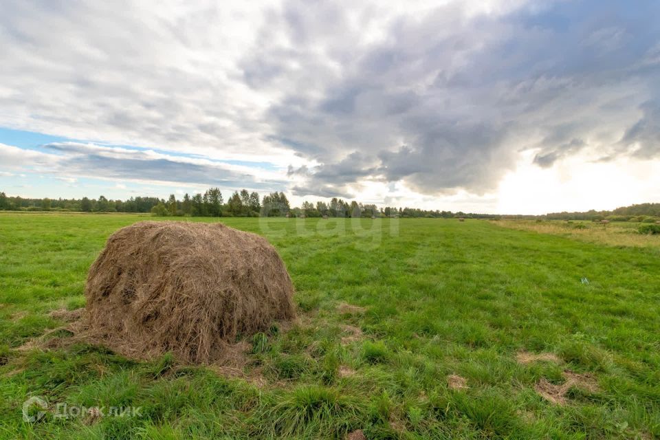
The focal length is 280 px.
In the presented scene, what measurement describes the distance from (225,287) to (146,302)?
1.25 m

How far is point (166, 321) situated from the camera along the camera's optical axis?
4258mm

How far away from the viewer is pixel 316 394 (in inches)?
126

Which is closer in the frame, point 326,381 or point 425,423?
point 425,423

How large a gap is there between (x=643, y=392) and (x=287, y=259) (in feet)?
34.8

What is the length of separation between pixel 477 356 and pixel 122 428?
492cm

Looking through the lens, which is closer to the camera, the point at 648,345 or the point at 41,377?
the point at 41,377

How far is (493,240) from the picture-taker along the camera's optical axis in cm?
2327

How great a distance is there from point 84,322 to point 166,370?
2.56 metres

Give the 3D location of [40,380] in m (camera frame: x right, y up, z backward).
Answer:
(-3.69, -2.05, -3.52)

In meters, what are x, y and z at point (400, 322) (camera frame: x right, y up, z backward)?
(1.50, -2.19, -5.89)

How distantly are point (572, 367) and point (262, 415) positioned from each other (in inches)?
191

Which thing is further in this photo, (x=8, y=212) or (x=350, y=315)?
(x=8, y=212)

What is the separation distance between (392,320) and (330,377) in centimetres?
256

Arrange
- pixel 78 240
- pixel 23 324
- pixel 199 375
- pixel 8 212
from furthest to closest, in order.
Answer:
pixel 8 212 > pixel 78 240 > pixel 23 324 > pixel 199 375

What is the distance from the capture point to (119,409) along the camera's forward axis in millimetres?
3098

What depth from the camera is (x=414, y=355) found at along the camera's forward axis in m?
4.57

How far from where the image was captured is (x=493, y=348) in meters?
4.88

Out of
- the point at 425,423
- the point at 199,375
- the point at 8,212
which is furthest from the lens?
the point at 8,212

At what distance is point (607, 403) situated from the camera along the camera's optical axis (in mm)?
3557

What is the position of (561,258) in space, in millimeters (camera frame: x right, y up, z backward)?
(12161, -2006, -14516)

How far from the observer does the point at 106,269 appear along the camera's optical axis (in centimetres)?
519

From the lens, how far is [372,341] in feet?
16.9
